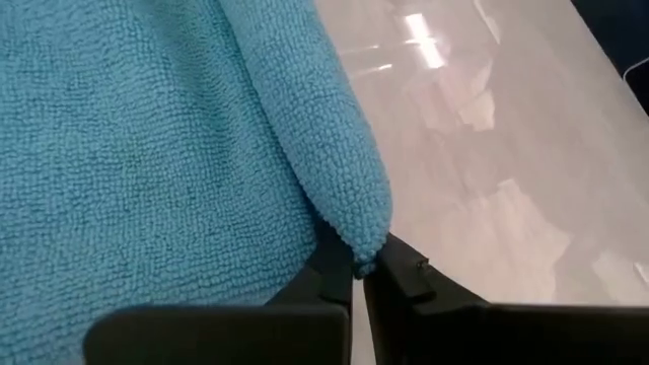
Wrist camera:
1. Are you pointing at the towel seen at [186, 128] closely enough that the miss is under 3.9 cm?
No.
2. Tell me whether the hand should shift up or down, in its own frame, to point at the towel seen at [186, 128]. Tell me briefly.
Move up.
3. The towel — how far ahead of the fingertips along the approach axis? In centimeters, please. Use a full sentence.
To be level with the towel, the gripper must still advance 1.8 cm.
